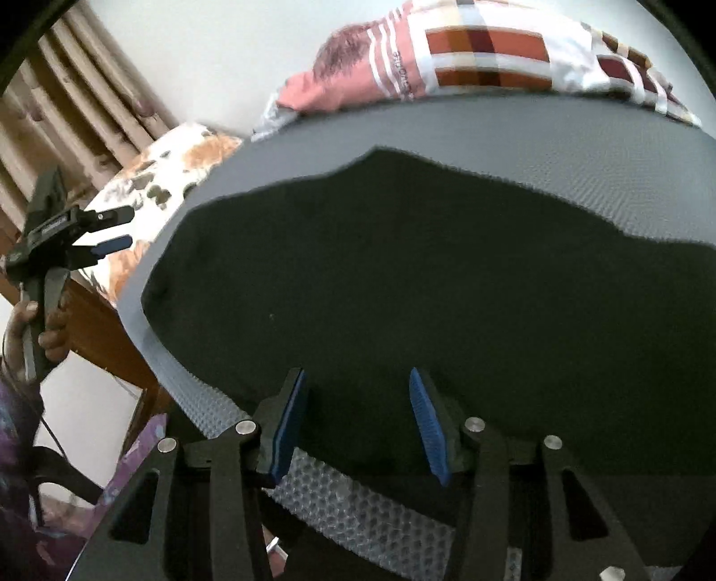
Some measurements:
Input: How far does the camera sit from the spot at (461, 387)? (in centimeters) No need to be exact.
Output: Roughly 11cm
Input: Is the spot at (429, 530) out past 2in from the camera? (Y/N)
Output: Y
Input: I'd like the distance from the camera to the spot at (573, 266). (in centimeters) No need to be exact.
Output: Roughly 11cm
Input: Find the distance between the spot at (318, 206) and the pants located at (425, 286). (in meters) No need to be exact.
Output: Roughly 0.13m
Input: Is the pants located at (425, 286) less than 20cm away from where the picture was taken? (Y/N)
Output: Y
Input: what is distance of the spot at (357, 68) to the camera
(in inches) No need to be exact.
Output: Roughly 13in
